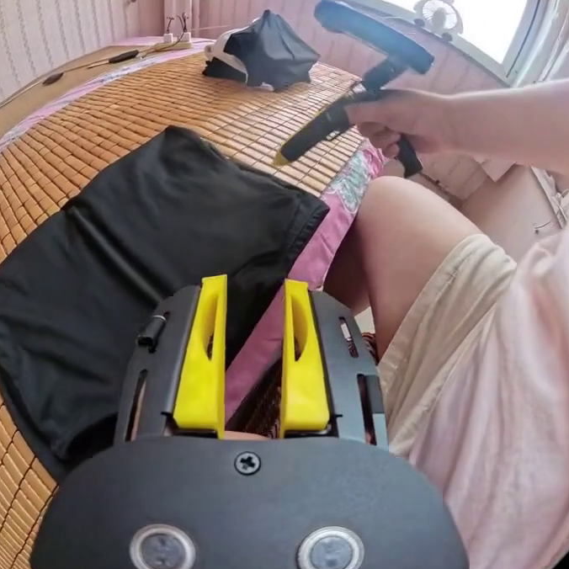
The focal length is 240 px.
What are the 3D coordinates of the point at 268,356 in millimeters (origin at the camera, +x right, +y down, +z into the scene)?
(-19, 86, 276)

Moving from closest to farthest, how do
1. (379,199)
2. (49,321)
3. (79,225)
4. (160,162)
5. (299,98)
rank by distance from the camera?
(49,321) → (79,225) → (160,162) → (379,199) → (299,98)

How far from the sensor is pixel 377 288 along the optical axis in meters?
0.319

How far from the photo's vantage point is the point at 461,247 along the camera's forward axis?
0.231 m

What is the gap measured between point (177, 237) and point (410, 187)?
37.5 cm

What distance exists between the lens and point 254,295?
25.5 cm

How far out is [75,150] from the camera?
12.52 inches

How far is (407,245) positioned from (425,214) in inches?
2.34

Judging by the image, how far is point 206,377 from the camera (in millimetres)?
69

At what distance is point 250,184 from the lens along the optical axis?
1.023ft

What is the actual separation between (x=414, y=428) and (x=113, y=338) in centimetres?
29.8

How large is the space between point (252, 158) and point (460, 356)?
39.6 cm

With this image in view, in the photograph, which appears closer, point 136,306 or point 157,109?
point 136,306

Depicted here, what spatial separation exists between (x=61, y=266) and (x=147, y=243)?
0.127 m

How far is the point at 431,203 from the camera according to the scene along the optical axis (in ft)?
1.006

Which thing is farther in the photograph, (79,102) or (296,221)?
(79,102)

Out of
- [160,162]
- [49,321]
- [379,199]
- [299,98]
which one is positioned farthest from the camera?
[299,98]

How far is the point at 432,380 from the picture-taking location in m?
0.175

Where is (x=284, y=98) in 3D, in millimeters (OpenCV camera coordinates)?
(14, -492, 511)

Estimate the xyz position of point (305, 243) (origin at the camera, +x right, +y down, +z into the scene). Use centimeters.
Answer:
(2.8, -5.4, 31.0)

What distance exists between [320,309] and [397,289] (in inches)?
8.48

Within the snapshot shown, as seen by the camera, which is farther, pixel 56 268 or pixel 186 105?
pixel 186 105

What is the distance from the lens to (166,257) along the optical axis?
24.9 centimetres
